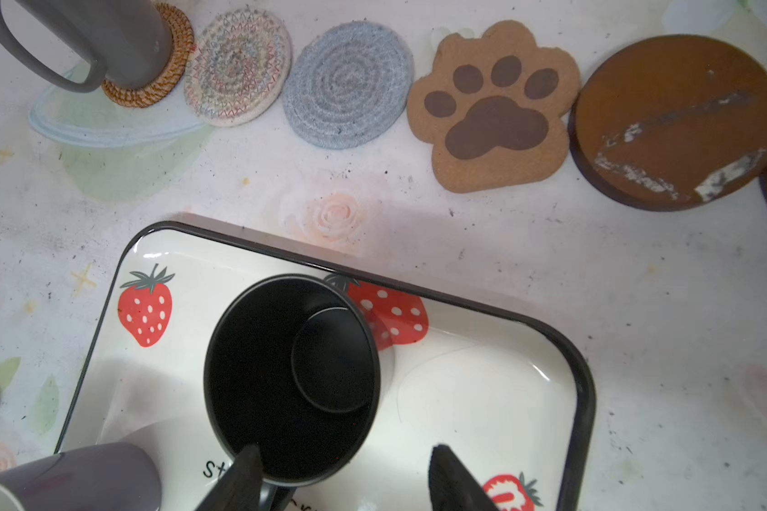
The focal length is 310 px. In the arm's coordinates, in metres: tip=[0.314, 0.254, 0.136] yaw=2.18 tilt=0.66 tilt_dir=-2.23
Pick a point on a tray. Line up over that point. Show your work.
Tray: at (491, 387)
Spot straight below the gripper: (357, 437)
Offset right in the picture: about 0.071 m
Offset up in the picture: about 0.007 m
Picture right, in the arm's axes = (cos(yaw), sin(yaw)) = (cos(2.18), sin(2.18)) = (-0.572, 0.820)
Picture up, in the arm's axes = (-sin(yaw), cos(yaw)) = (-0.820, -0.572)
Move = offset right * picture right + offset up * picture up = 0.071 * (-0.572, 0.820) + 0.007 * (-0.820, -0.572) = (-0.046, 0.054) m
Goal = tip + move = (0.314, 0.254) + (-0.046, 0.054) = (0.268, 0.308) m
Length of the move = sqrt((-0.046)^2 + 0.054^2) = 0.071 m
Lined up before the move (within 0.02 m)? 0.071 >= 0.02, so no
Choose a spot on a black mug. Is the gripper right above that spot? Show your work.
Black mug: at (297, 373)
Spot straight below the gripper: (357, 437)
Offset right in the picture: about -0.062 m
Offset up in the picture: about 0.013 m
Picture right, in the arm's axes = (cos(yaw), sin(yaw)) = (cos(2.18), sin(2.18)) = (-0.572, 0.820)
Picture up, in the arm's axes = (-sin(yaw), cos(yaw)) = (-0.820, -0.572)
Move = offset right * picture right + offset up * picture up = -0.062 * (-0.572, 0.820) + 0.013 * (-0.820, -0.572) = (0.025, -0.058) m
Goal = tip + move = (0.314, 0.254) + (0.025, -0.058) = (0.339, 0.196) m
Length of the move = sqrt(0.025^2 + (-0.058)^2) = 0.063 m
Lined up (within 0.02 m)? 0.063 >= 0.02, so no
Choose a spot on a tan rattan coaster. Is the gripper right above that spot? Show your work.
Tan rattan coaster: at (149, 95)
Spot straight below the gripper: (357, 437)
Offset right in the picture: about -0.218 m
Offset up in the picture: about 0.254 m
Picture right, in the arm's axes = (cos(yaw), sin(yaw)) = (cos(2.18), sin(2.18)) = (-0.572, 0.820)
Picture up, in the arm's axes = (-sin(yaw), cos(yaw)) = (-0.820, -0.572)
Move = offset right * picture right + offset up * picture up = -0.218 * (-0.572, 0.820) + 0.254 * (-0.820, -0.572) = (-0.084, -0.324) m
Goal = tip + move = (0.314, 0.254) + (-0.084, -0.324) = (0.230, -0.070) m
Length of the move = sqrt((-0.084)^2 + (-0.324)^2) = 0.335 m
Lined up (within 0.02 m)? 0.335 >= 0.02, so no
